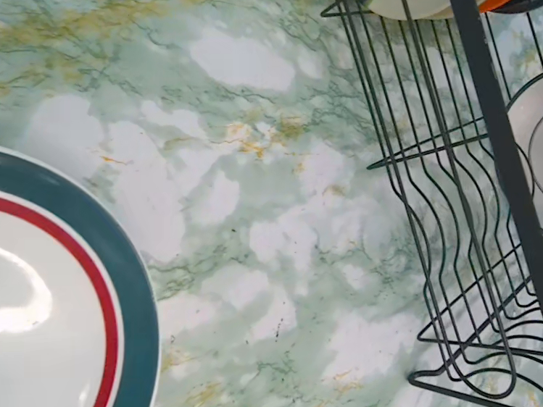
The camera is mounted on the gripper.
Answer this for the image: point (264, 305) closer to the camera than point (42, 287)? Yes or no? No
How much distance separates the camera from point (211, 223) in cm? No need to be exact. Seen from the camera, point (211, 223) lies at a depth of 32 centimetres.
Give the depth of point (230, 182) relative to the camera. Measure in cm. No need to be exact. Point (230, 182) sits 33 centimetres from the camera.
What's the spatial distance between point (211, 223) and point (42, 287) in cm? No need to be exact. The actual distance between point (211, 223) and point (42, 287) is close to 10 centimetres.
Of the two, point (365, 267) and point (221, 373), which one is farther back? In terms of distance to the camera, between point (365, 267) and point (221, 373) the larger belongs to point (365, 267).
Find the depth of point (407, 51). Measure in cm. No need to be exact. From where the picture was taken, point (407, 51) is about 47 centimetres away.
What's the spatial distance between point (407, 51) and point (264, 305) in cm? No need to be exact. Straight-line distance, point (407, 51) to point (264, 305): 28 centimetres.
